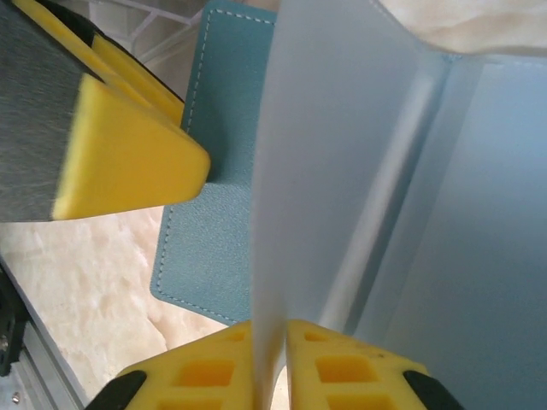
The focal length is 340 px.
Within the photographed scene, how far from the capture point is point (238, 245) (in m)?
0.111

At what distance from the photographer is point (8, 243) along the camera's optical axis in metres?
0.334

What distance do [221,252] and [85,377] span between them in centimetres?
18.5

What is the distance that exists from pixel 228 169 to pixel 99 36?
0.071 meters

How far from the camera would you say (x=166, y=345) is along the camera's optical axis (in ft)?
0.565

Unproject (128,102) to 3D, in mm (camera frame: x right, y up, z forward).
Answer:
(-35, 26, 81)

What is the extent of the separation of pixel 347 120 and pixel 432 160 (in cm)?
2.7

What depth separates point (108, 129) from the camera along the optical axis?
0.078 m

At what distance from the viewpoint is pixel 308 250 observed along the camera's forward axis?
106 millimetres

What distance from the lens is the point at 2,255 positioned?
0.346 metres

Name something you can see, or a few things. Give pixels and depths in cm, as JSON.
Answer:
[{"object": "grained teal cover", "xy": [218, 171], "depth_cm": 11.2}]

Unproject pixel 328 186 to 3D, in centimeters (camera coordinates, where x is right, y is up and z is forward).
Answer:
(1.7, 0.7, 10.3)

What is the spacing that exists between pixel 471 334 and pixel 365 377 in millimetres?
41

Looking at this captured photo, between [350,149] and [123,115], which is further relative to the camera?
[350,149]

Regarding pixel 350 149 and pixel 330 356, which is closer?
pixel 330 356

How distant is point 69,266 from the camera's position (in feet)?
0.807

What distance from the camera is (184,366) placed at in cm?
6.7

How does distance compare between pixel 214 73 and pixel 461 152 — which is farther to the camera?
pixel 214 73
